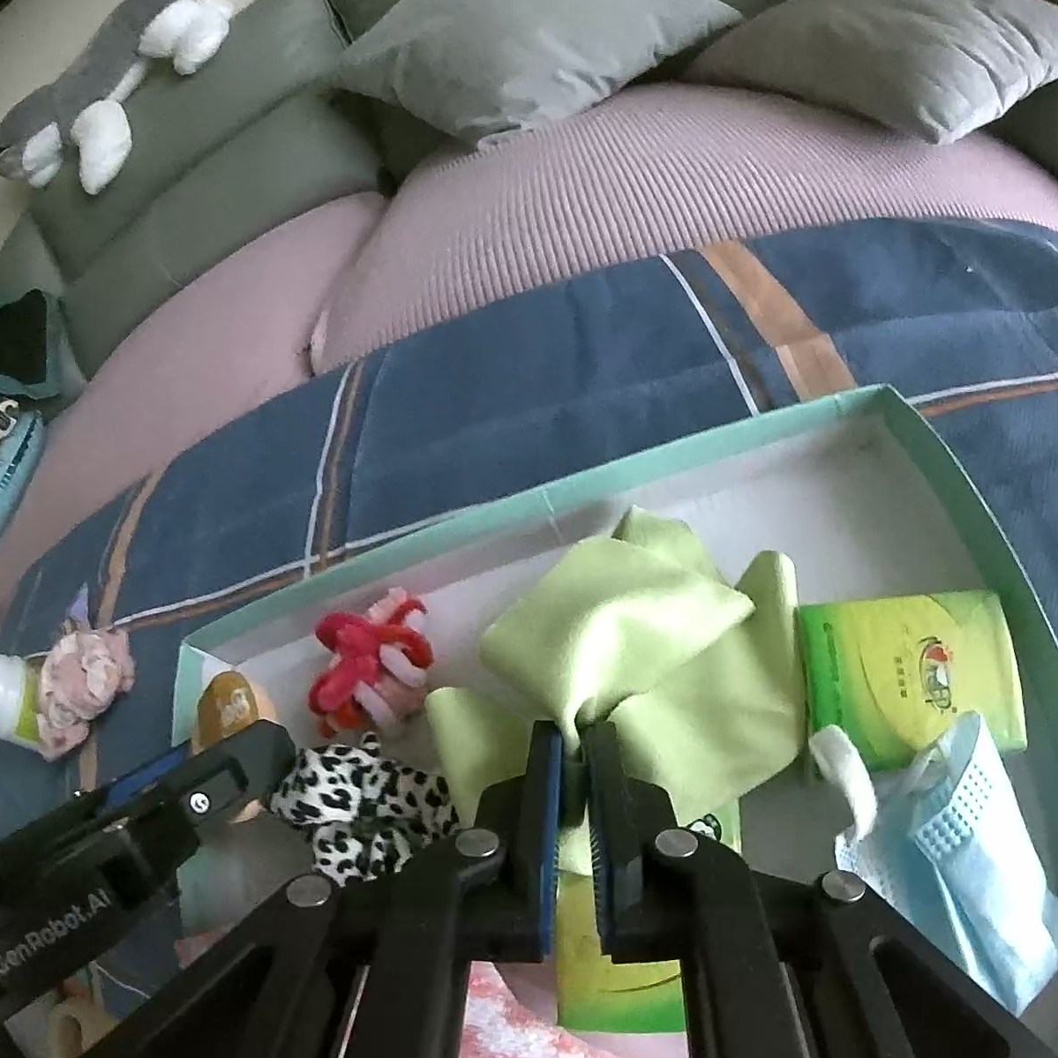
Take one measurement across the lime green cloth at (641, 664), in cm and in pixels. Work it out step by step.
Real span ≈ 8.0 cm
Edges: (484, 664), (800, 665)
Apparent span = √((800 − 484)² + (665 − 664)²) = 316 px
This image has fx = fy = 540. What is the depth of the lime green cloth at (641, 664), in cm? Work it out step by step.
Distance = focal length × real span ÷ apparent span = 540 × 8.0 ÷ 316 = 13.7 cm
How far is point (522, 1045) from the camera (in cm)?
9.4
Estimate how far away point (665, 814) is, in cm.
8.8
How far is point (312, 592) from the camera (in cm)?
18.6
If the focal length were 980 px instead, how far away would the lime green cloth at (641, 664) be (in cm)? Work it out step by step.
Distance = focal length × real span ÷ apparent span = 980 × 8.0 ÷ 316 = 24.8 cm
